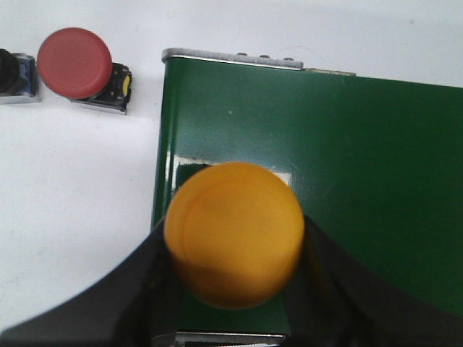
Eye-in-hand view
Question: If the red button @ (74,65) were slid straight toward the yellow button @ (234,229), would it move left or right across the image?
Answer: right

Question: Suppose the red button @ (74,65) is dragged straight away from the yellow button @ (234,229). Which way does it move in the camera's view, right or left?
Answer: left

Question: Moving straight from the camera at a steady speed, which of the yellow button @ (234,229) or the red button @ (74,65) would be reached sooner?
Answer: the yellow button

